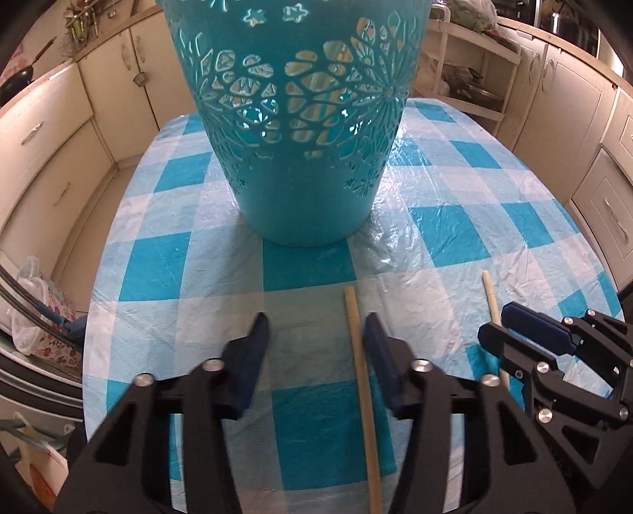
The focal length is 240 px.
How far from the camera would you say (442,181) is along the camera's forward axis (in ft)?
0.65

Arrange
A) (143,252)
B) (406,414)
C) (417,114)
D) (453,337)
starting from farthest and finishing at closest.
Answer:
(417,114) > (143,252) > (453,337) > (406,414)

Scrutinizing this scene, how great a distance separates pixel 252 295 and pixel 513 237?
8.44 inches

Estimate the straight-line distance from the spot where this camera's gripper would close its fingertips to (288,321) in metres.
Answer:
0.01

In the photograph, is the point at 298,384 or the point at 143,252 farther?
the point at 143,252

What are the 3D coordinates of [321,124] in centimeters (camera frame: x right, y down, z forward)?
(0.3, -5.0, 8.2)

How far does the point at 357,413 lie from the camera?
99 millimetres

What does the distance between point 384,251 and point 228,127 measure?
11.7 centimetres

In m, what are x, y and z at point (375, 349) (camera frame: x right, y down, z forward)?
(0.026, 0.039, 0.095)

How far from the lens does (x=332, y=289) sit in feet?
0.46

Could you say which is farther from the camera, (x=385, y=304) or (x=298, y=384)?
(x=385, y=304)

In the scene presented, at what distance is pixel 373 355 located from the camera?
3.81 inches

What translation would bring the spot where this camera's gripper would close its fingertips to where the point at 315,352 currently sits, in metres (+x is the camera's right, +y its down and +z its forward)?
(0.001, 0.014, -0.012)

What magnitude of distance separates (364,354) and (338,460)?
5.7cm

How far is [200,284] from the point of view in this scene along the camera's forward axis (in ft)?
0.46

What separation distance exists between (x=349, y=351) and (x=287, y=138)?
10.4cm

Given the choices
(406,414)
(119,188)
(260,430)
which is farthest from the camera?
(119,188)

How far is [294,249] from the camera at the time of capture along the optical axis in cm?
15.5

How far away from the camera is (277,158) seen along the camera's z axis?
0.314 ft

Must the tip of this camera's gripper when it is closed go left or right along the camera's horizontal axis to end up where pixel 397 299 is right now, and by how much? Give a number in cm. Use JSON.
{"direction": "right", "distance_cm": 4.8}

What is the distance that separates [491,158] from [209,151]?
1.090ft

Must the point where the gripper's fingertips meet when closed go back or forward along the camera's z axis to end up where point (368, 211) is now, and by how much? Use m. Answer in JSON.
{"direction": "forward", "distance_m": 0.029}

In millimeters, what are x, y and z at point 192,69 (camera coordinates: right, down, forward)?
(-49, -75, 66)

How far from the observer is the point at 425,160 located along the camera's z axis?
0.21 m

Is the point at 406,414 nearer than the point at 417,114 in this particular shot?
Yes

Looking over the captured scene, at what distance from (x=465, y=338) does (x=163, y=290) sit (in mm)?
191

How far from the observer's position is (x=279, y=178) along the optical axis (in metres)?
0.11
